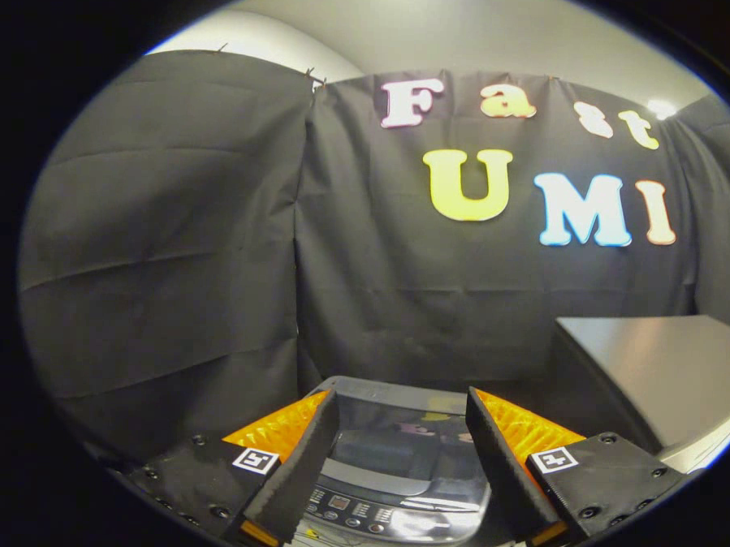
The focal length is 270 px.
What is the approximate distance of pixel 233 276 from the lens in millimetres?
737

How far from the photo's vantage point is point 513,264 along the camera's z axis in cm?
79.7

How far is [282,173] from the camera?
0.869 meters

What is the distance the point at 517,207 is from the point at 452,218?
9.46 inches

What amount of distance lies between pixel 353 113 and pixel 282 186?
18.56 inches

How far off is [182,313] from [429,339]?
2.603ft

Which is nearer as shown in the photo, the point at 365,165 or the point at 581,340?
the point at 581,340

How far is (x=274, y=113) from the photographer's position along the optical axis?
792mm

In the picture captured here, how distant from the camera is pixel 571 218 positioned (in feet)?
2.296

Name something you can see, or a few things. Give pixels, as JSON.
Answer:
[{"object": "grey top-loading washing machine", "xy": [401, 467]}]

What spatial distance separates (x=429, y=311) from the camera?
88.1 cm

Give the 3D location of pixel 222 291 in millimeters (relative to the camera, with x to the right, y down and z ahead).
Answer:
(-424, 52, 704)

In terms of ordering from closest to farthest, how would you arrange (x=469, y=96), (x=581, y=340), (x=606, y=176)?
(x=581, y=340) < (x=606, y=176) < (x=469, y=96)

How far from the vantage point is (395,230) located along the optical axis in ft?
2.969

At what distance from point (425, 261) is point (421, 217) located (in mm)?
178

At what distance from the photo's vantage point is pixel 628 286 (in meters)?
0.590

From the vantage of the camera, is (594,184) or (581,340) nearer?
(581,340)

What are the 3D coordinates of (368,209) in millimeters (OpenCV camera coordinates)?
(6, -259, 922)
